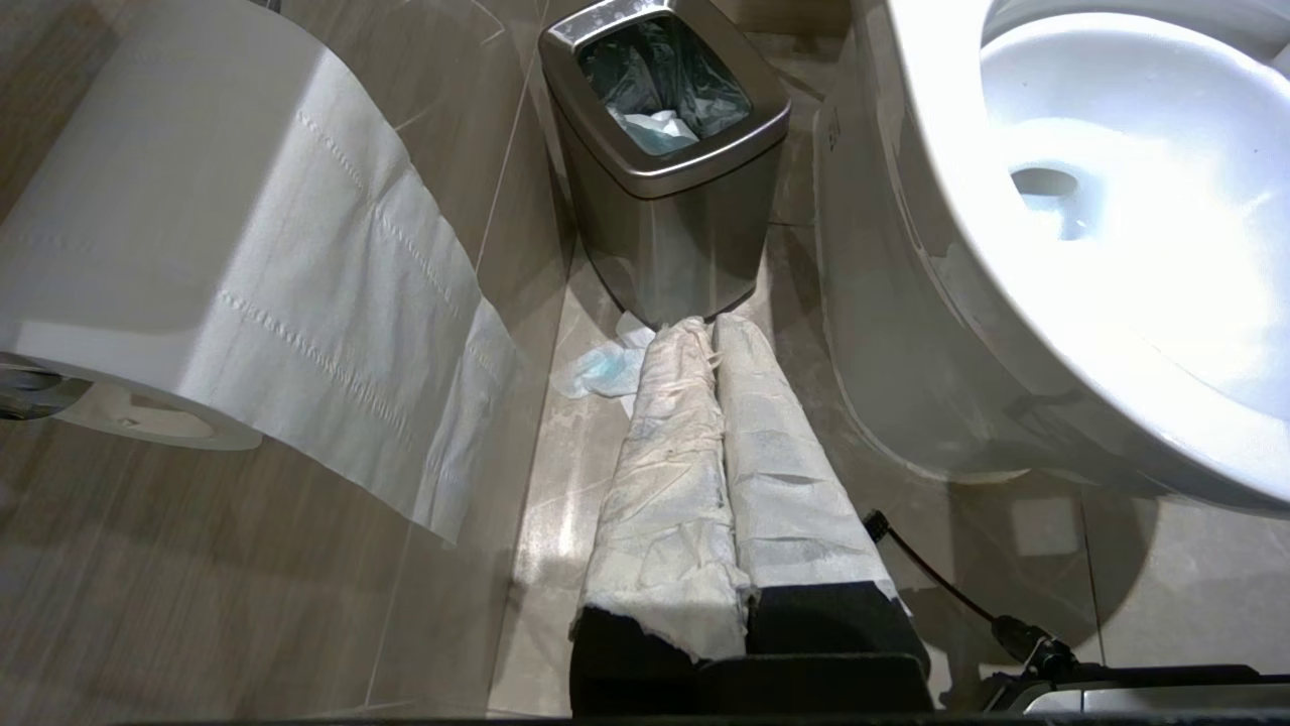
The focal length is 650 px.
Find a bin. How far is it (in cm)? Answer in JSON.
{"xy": [642, 56], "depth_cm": 68.1}
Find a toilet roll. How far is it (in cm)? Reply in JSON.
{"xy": [239, 273], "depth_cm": 15.0}
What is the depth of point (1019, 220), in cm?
36.9
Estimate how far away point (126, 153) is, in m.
0.144
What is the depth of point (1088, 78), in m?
0.544
